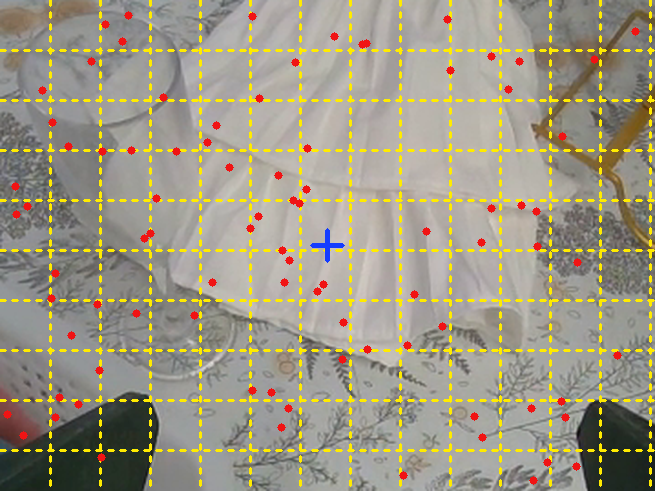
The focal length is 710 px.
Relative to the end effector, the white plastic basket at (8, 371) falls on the left.
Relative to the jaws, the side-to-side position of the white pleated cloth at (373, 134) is 0.1 inches to the right.
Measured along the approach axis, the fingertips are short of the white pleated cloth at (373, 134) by 11.5 inches.
